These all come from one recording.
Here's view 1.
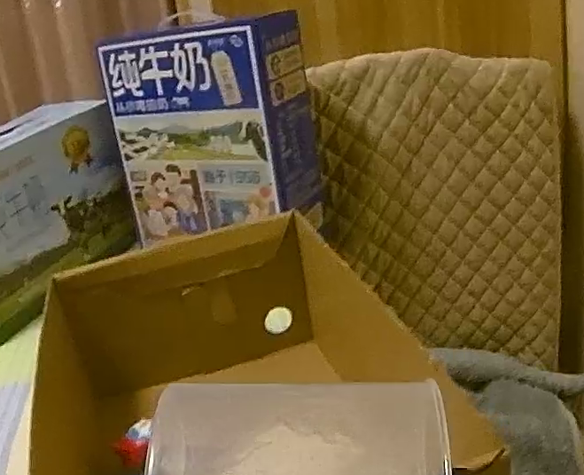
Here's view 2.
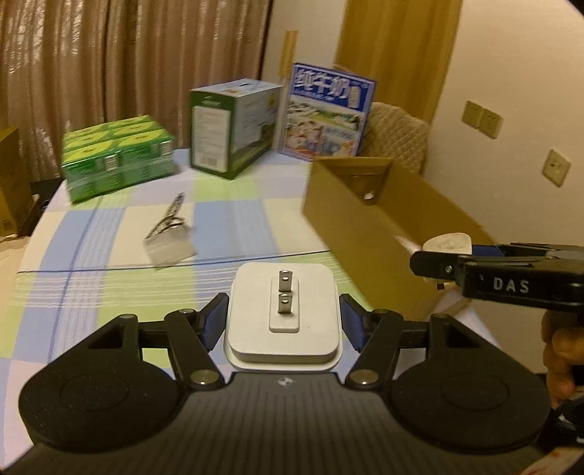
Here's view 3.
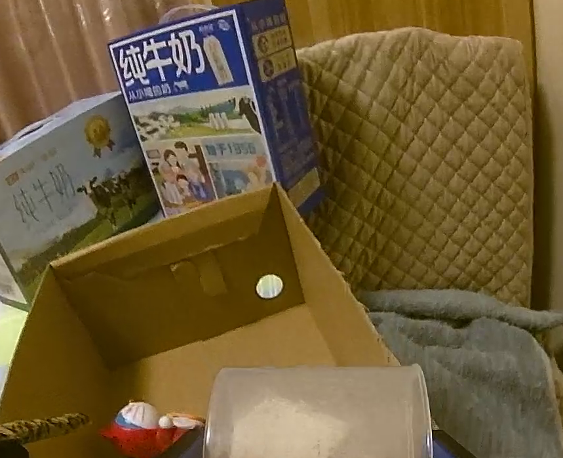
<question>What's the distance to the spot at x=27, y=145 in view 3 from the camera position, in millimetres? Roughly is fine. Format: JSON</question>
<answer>{"result_mm": 554}</answer>
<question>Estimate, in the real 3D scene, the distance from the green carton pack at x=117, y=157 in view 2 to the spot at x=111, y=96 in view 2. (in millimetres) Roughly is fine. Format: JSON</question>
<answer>{"result_mm": 988}</answer>
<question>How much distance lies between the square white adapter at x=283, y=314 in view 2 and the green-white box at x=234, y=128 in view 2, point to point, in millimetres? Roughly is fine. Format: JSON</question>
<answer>{"result_mm": 514}</answer>
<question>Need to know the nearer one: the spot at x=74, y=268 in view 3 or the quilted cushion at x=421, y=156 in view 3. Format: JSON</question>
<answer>{"result": "spot at x=74, y=268 in view 3"}</answer>
